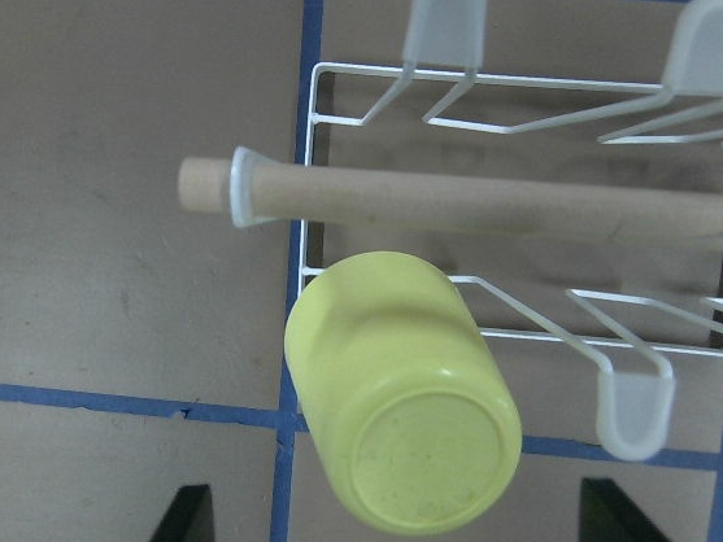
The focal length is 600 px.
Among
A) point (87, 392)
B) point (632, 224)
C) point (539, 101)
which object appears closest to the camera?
point (632, 224)

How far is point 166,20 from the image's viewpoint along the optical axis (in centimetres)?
31.7

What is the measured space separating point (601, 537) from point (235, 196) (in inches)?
4.47

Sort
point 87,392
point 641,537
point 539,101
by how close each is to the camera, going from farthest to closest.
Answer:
point 87,392
point 539,101
point 641,537

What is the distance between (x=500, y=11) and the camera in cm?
31.3

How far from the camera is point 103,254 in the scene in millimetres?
328

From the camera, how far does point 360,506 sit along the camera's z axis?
169 mm

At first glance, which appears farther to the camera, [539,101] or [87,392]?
[87,392]

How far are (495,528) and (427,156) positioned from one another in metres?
0.208

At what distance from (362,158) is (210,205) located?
0.595 ft

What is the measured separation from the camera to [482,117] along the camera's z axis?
0.317 meters

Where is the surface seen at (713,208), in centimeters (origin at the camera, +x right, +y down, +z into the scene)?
(8.5, -1.5, 14.7)

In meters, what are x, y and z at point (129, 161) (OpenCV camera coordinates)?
(-0.125, -0.059, 0.323)

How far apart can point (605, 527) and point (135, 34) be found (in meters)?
0.312

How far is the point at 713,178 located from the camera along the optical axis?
1.037ft

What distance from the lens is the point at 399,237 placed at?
323mm

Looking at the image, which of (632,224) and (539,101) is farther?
(539,101)

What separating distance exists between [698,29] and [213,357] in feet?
0.872

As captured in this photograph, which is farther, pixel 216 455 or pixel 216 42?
pixel 216 455

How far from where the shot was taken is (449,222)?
14.8 cm

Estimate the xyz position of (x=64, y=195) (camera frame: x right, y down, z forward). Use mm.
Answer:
(-162, -41, 326)

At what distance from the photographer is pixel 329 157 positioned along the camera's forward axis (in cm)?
32.0

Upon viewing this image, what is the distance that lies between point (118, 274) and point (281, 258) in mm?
90
